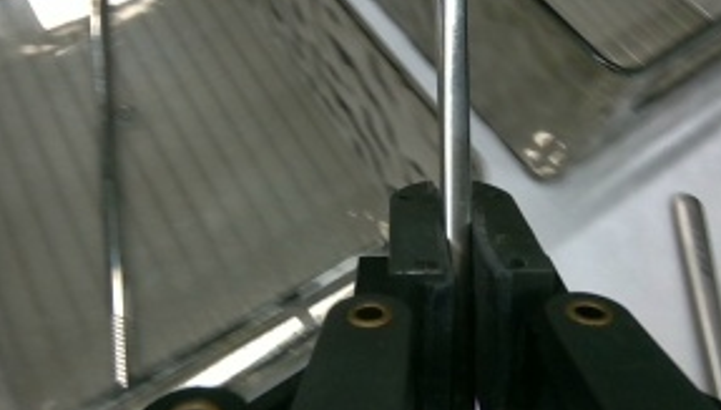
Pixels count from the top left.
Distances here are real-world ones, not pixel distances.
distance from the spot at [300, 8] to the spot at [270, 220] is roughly 8.3 cm
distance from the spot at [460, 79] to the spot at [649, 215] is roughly 17.2 cm
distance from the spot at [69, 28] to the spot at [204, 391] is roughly 25.2 cm
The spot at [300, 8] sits 21.0 cm from the camera.
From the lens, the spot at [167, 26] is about 26.3 cm away.
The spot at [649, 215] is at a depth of 22.6 cm.
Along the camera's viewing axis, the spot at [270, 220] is 22.0 cm out.
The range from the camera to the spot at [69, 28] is 26.1 cm.
